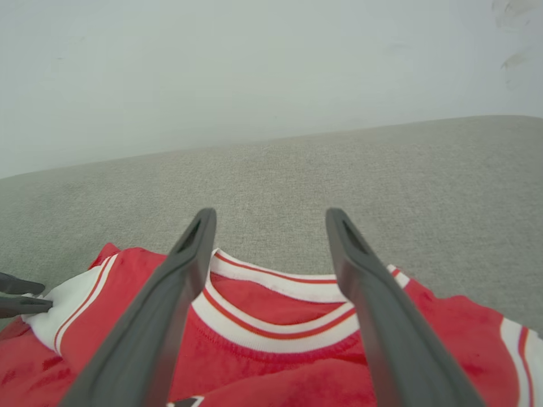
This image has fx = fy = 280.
Of the pale wall at (246, 68) and the collar at (274, 322), the one sitting further away is the pale wall.
When the point at (486, 189) and the point at (38, 236) are compared by camera distance, the farther is the point at (38, 236).
Along the camera's viewing axis, the point at (509, 341) is fifteen centimetres out.
Measured from the camera, the point at (90, 167) is forty-seven centimetres away.
Comparing how far the point at (243, 194) and the point at (481, 363) are from the camera, the nearer is the point at (481, 363).
The point at (366, 156) is at a depth of thirty-three centimetres.
